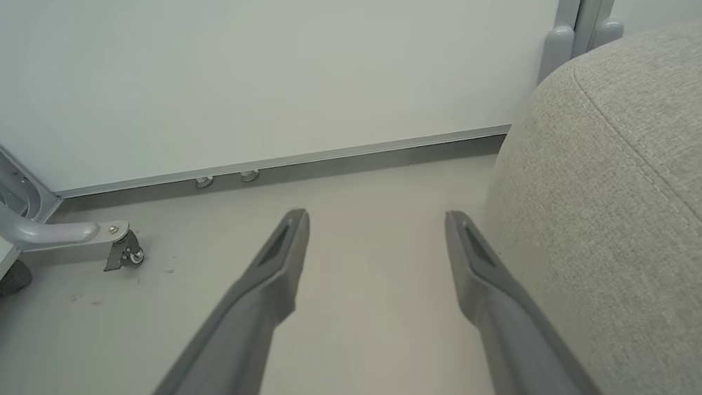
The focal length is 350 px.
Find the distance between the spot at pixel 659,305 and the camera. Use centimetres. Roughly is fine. 14 cm.
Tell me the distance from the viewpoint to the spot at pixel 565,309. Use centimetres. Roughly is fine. 20 cm.
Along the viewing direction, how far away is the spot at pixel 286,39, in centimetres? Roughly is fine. 48 cm.
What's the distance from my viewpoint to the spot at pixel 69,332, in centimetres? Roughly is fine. 57 cm.
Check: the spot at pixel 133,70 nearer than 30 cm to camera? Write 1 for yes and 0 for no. 0
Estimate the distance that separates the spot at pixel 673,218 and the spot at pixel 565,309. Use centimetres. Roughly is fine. 8 cm.
